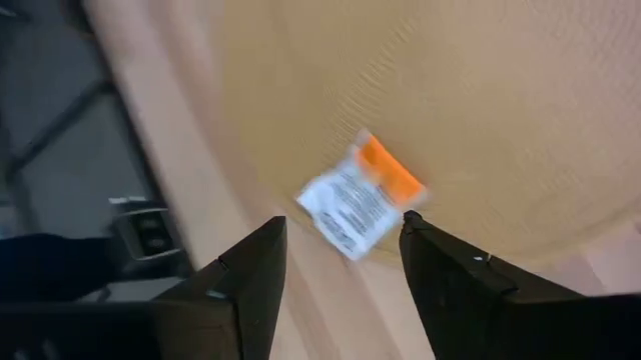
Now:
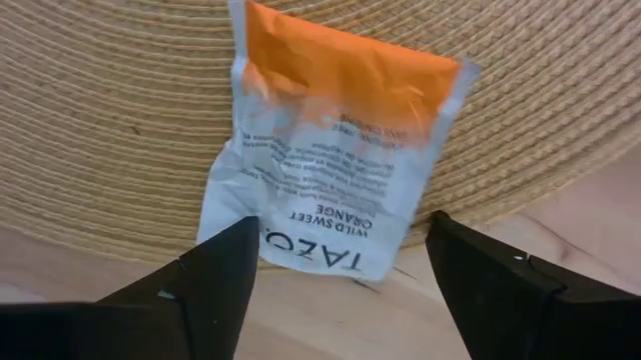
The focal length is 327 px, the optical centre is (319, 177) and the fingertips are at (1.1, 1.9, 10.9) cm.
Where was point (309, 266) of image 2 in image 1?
[332, 237]
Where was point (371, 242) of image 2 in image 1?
[362, 239]
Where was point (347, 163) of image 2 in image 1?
[371, 201]
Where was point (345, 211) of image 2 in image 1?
[359, 220]
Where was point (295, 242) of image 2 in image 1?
[332, 223]
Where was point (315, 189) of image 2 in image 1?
[354, 204]
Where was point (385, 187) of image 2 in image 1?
[379, 218]
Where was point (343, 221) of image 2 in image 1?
[356, 224]
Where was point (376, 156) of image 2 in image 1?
[383, 204]
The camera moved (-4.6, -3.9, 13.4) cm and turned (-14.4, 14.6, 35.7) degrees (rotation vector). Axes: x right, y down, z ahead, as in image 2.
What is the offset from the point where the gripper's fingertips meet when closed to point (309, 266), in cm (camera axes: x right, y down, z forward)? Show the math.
In image 1: (332, 237)
Lens distortion: small
With the camera's turn undone = (332, 237) rotated by (14.4, -14.6, -35.7) degrees = (261, 166)
Disparity in y = 166 - 266 = -100 px
Pixels from centre = 166 - 177 = -11 px
Depth = (focal length · move down - pixels from centre · move ahead) / disparity = (327 · (-3.9) - (-11) · 13.4) / (-100) = (-1275.3 - (-147.4)) / (-100) = -1127.9 / (-100) = 11.3 cm
Right of the camera = (x - centre x) · depth / focal length = (309 - 319) · 11.3 / 327 = -0.3 cm
Down from the camera = (y - centre y) · depth / focal length = (266 - 177) · 11.3 / 327 = 3.1 cm
Offset = (right, down, depth) - fingertips = (-0.3, 3.1, 11.3) - (1.1, 1.9, 10.9) = (-1.4, 1.2, 0.4) cm
Would the fingertips close on that exact spot? maybe
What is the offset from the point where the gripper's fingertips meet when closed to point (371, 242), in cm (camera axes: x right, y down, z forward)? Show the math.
In image 1: (362, 239)
Lens distortion: small
With the camera's turn undone = (362, 239) rotated by (14.4, -14.6, -35.7) degrees = (286, 150)
Disparity in y = 150 - 242 = -92 px
Pixels from centre = 150 - 177 = -27 px
Depth = (focal length · move down - pixels from centre · move ahead) / disparity = (327 · (-3.9) - (-27) · 13.4) / (-92) = (-1275.3 - (-361.8)) / (-92) = -913.5 / (-92) = 9.9 cm
Right of the camera = (x - centre x) · depth / focal length = (371 - 319) · 9.9 / 327 = 1.6 cm
Down from the camera = (y - centre y) · depth / focal length = (242 - 177) · 9.9 / 327 = 2.0 cm
Offset = (right, down, depth) - fingertips = (1.6, 2.0, 9.9) - (1.1, 1.9, 10.9) = (0.5, 0.1, -1.0) cm
Would the fingertips close on that exact spot? yes
